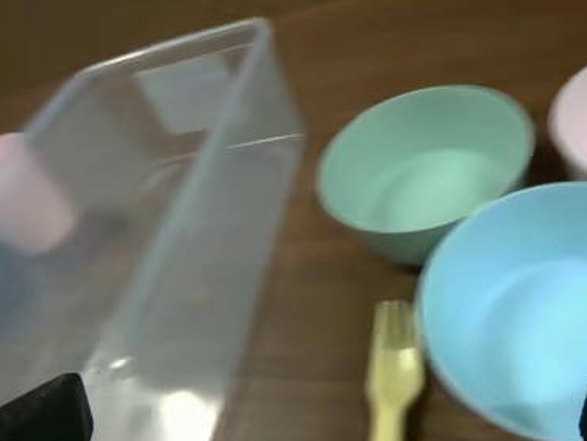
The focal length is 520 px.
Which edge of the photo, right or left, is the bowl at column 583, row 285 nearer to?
right
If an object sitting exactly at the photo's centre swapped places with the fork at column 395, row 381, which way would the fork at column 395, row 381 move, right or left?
left
